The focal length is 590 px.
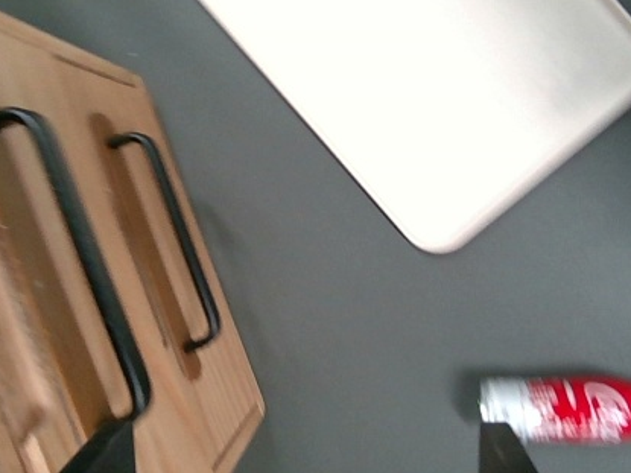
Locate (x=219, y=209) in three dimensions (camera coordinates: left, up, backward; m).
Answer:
(0.091, 0.026, -0.566)

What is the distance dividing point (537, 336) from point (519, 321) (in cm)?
2.2

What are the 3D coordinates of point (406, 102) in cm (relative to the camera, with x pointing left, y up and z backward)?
(-8.4, 12.2, -53.1)

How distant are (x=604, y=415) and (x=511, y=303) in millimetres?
121

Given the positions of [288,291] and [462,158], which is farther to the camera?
[288,291]

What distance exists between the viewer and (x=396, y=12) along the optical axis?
20.66 inches

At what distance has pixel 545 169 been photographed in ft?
1.708

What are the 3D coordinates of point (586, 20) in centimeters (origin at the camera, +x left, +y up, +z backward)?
(-23.9, 19.1, -50.3)

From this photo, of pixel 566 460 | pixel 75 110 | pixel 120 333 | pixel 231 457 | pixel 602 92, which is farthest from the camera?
pixel 566 460

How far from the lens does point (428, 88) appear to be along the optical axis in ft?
1.730

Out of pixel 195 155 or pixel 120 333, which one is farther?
pixel 195 155

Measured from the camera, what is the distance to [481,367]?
1.790ft

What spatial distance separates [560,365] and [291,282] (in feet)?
0.864

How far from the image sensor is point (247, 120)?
1.818ft

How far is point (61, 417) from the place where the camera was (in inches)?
10.83

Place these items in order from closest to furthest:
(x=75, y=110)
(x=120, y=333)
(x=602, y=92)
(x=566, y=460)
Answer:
(x=120, y=333)
(x=75, y=110)
(x=602, y=92)
(x=566, y=460)

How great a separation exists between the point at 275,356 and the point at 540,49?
1.232 feet

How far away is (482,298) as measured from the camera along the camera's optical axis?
0.540m

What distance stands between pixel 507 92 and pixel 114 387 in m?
0.404

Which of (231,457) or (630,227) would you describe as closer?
(231,457)

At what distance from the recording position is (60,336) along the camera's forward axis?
0.291 meters

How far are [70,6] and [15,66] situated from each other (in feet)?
0.828

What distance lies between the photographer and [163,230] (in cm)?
47.9
